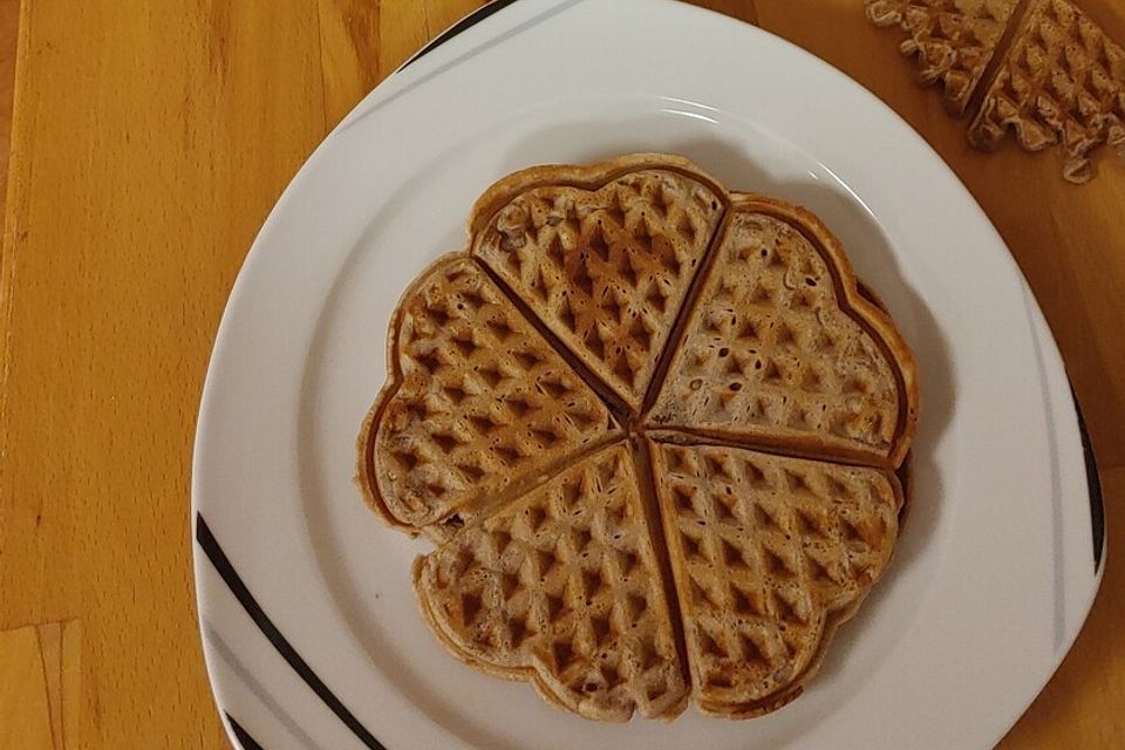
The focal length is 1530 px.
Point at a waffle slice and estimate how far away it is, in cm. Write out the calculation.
Pixel: (469, 404)
Edges: (427, 531), (499, 290)
Size in the image = √((499 - 427)² + (531 - 290)²) = 252 px
Physical size ≈ 7.4 cm
Distance = focal length · physical size / size in the image = 1530 · 7.4 / 252 = 44.9 cm
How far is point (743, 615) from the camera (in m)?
0.435
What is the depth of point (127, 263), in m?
0.484
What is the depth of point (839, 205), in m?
0.482
